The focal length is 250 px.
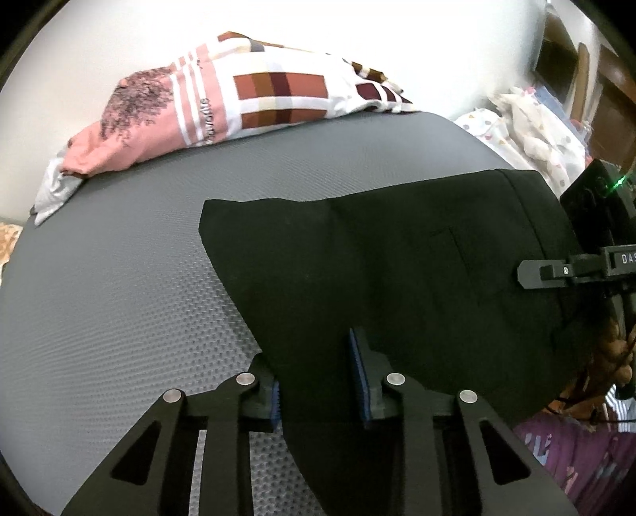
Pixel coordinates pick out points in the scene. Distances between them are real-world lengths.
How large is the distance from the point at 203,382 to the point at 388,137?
1.521 feet

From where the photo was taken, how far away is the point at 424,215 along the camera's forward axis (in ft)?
0.54

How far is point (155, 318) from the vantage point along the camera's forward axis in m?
0.17

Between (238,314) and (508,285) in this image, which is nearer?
(508,285)

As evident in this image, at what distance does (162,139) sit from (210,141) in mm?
82

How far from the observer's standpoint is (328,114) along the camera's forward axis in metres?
0.40

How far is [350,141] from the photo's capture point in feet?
1.21

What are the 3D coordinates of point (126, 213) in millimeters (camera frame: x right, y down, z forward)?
(-257, -74, 246)

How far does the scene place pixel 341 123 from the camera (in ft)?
1.36

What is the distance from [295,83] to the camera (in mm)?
326

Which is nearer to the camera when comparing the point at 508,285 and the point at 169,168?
the point at 508,285

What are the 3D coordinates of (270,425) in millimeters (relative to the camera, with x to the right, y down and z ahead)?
(-15, 50, 65)

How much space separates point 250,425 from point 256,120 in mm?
401

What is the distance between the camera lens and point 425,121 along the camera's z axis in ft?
1.63

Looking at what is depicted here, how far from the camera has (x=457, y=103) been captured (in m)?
0.68

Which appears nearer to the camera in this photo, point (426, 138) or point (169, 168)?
point (169, 168)

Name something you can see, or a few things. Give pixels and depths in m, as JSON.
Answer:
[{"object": "grey textured mat", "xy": [119, 278], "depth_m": 0.191}, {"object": "black pants", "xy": [398, 270], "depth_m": 0.147}]

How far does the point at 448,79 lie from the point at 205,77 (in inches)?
31.68
